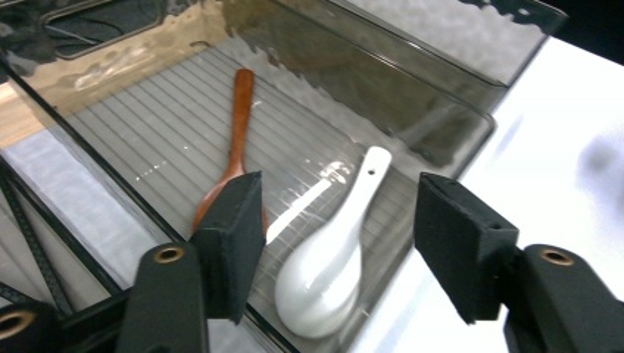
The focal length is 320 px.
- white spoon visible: YES.
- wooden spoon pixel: (237, 147)
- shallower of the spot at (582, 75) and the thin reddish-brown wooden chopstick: Not in view.
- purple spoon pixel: Not found.
